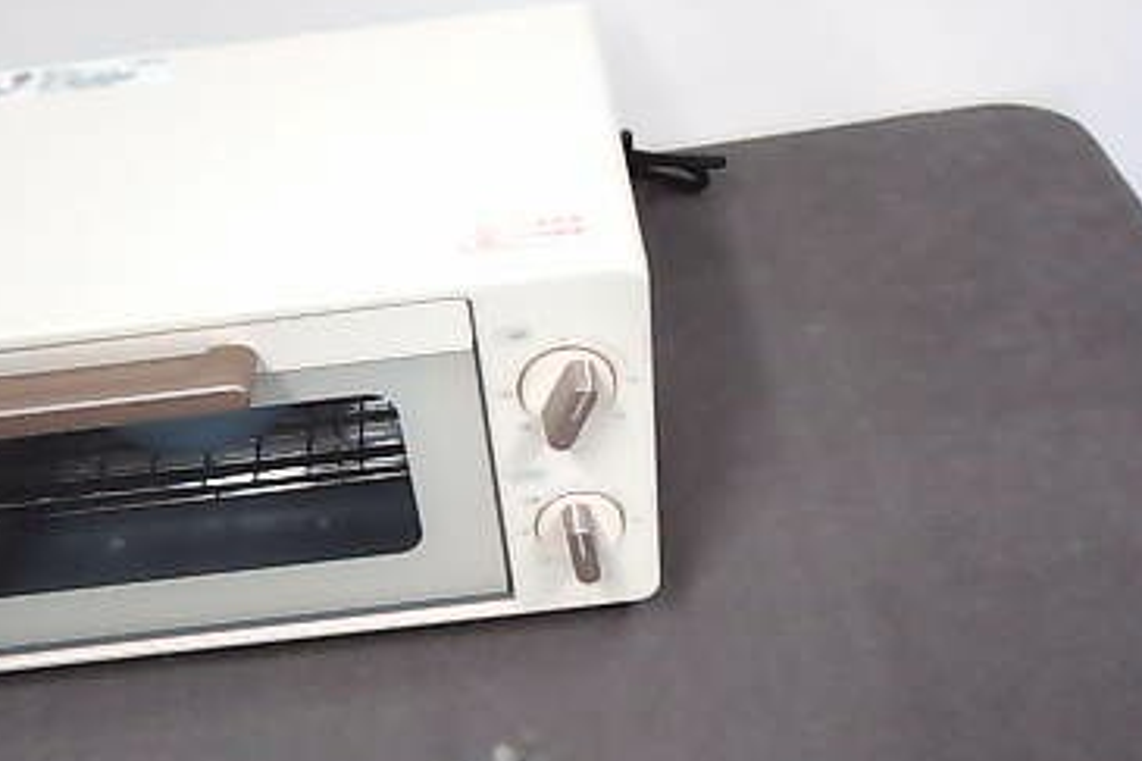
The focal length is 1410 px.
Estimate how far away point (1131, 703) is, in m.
0.60
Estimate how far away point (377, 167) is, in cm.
55.3
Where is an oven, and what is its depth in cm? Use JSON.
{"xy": [161, 314], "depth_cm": 49.9}
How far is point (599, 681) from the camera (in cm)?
62.6
